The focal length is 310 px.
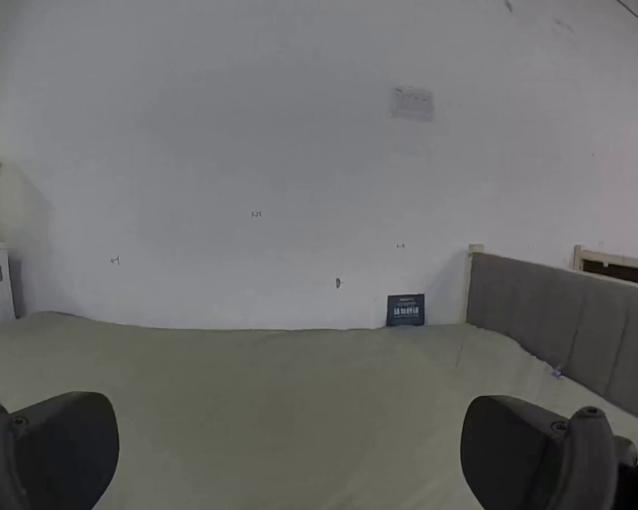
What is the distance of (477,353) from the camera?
910 mm

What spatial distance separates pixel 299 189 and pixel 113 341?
926 mm

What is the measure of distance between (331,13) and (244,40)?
0.435 meters

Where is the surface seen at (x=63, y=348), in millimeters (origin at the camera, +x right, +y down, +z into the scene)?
(-852, 327, 795)

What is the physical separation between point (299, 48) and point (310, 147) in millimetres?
470

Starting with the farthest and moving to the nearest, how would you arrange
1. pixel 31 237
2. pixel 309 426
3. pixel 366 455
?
1. pixel 31 237
2. pixel 309 426
3. pixel 366 455

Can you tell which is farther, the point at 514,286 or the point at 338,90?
the point at 338,90

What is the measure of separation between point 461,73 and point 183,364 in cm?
170.6

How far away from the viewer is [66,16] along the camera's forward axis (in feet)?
3.247

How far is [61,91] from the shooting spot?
41.53 inches

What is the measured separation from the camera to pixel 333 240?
128.5 cm

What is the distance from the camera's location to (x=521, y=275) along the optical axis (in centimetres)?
94.4

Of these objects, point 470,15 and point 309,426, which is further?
point 470,15

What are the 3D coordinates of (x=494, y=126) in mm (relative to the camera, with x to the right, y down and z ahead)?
(880, -622, 1325)

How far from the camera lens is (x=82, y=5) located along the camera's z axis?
997 mm

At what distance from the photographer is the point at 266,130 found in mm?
1208

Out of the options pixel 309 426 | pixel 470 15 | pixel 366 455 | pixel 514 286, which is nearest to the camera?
pixel 366 455

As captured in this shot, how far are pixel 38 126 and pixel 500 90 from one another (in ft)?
7.762

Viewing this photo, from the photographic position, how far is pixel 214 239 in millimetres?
1226

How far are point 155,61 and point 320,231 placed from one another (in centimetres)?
108.5

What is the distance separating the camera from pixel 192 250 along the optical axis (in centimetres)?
121.9

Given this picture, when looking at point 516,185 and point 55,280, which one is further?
point 516,185

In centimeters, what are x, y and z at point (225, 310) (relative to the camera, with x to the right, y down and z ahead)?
(-38.4, 23.4, 125.4)
